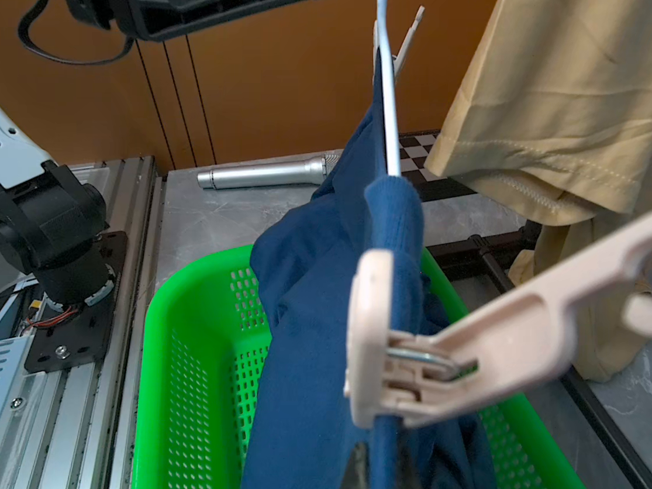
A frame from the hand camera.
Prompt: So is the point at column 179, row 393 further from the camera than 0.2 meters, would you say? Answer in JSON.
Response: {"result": true}

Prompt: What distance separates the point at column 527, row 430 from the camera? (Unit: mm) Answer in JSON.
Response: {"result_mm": 262}

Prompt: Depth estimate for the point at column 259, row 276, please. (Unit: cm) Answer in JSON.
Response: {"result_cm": 40.8}

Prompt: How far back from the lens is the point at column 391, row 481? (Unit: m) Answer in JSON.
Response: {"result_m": 0.076}

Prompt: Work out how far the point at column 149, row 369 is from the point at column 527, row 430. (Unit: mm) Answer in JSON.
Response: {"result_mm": 280}

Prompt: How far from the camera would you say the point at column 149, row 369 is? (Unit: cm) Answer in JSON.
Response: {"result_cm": 31.8}

